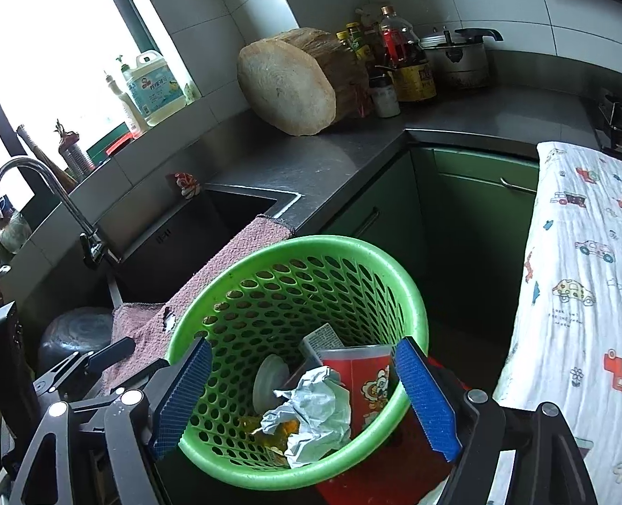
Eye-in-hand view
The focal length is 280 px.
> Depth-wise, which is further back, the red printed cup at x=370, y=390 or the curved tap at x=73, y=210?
The curved tap.
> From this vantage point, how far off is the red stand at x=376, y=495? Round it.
28cm.
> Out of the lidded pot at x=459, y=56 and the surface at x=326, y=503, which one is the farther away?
The lidded pot at x=459, y=56.
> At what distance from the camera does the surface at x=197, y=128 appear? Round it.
74cm.
